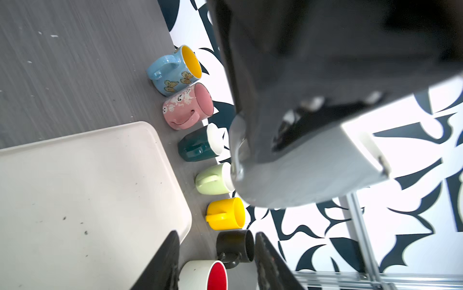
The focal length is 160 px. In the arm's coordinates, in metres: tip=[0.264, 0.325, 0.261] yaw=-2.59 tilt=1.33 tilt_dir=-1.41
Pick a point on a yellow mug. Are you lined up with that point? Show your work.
Yellow mug: at (225, 216)
Where the gripper would land if lowered vertically: (53, 261)
Error right in the picture ≈ 0.308 m
Error up in the picture ≈ 0.108 m
Picture right, in the arm's axes = (cos(yaw), sin(yaw)) = (cos(-2.59), sin(-2.59)) = (-0.852, -0.524)
Picture up, in the arm's axes = (-sin(yaw), cos(yaw)) = (0.524, -0.852)
Move = error right × picture right + error up × picture up = 0.308 × (-0.852, -0.524) + 0.108 × (0.524, -0.852) = (-0.206, -0.253) m
New position = tip + move = (0.264, 0.325) + (-0.206, -0.253) = (0.058, 0.072) m
Distance to move = √((-0.206)² + (-0.253)²) = 0.326 m
Lined up (within 0.02 m)? 0.326 ≥ 0.02, so no
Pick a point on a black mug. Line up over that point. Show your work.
Black mug: at (235, 242)
Where the gripper would land if lowered vertically: (53, 261)
Error right in the picture ≈ 0.385 m
Error up in the picture ≈ 0.060 m
Picture right, in the arm's axes = (cos(yaw), sin(yaw)) = (cos(-2.59), sin(-2.59)) = (-0.852, -0.524)
Picture up, in the arm's axes = (-sin(yaw), cos(yaw)) = (0.524, -0.852)
Move = error right × picture right + error up × picture up = 0.385 × (-0.852, -0.524) + 0.060 × (0.524, -0.852) = (-0.297, -0.253) m
New position = tip + move = (0.264, 0.325) + (-0.297, -0.253) = (-0.033, 0.072) m
Distance to move = √((-0.297)² + (-0.253)²) = 0.390 m
Already lined up (within 0.02 m)? 0.390 ≥ 0.02, so no
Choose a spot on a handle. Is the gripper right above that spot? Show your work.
Handle: at (155, 73)
Where the gripper would land if lowered vertically: (53, 261)
Error right in the picture ≈ 0.009 m
Error up in the picture ≈ 0.367 m
Picture right, in the arm's axes = (cos(yaw), sin(yaw)) = (cos(-2.59), sin(-2.59)) = (-0.852, -0.524)
Picture up, in the arm's axes = (-sin(yaw), cos(yaw)) = (0.524, -0.852)
Move = error right × picture right + error up × picture up = 0.009 × (-0.852, -0.524) + 0.367 × (0.524, -0.852) = (0.185, -0.317) m
New position = tip + move = (0.264, 0.325) + (0.185, -0.317) = (0.449, 0.008) m
Distance to move = √(0.185² + (-0.317)²) = 0.367 m
Lined up (within 0.02 m)? 0.367 ≥ 0.02, so no
